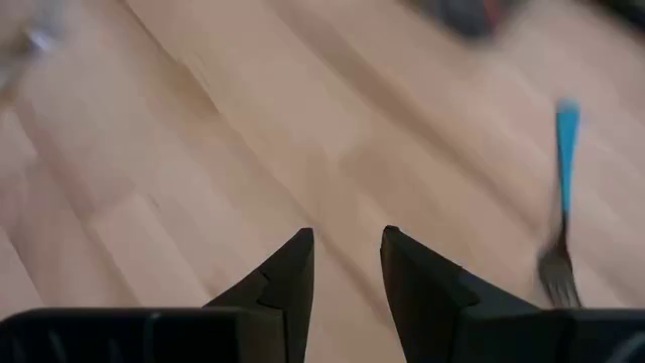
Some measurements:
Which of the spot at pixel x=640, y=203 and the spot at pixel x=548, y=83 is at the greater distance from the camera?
the spot at pixel x=548, y=83
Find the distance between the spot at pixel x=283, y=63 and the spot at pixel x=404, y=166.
~6.0 inches
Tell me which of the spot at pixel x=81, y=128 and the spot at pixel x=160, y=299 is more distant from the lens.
the spot at pixel x=81, y=128
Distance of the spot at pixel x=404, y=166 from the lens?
~10.9 inches
